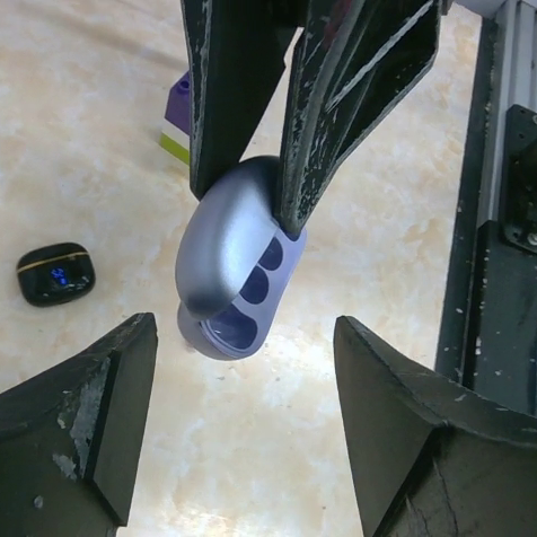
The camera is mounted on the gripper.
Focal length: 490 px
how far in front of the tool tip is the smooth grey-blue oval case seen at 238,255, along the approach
Approx. 9 mm.
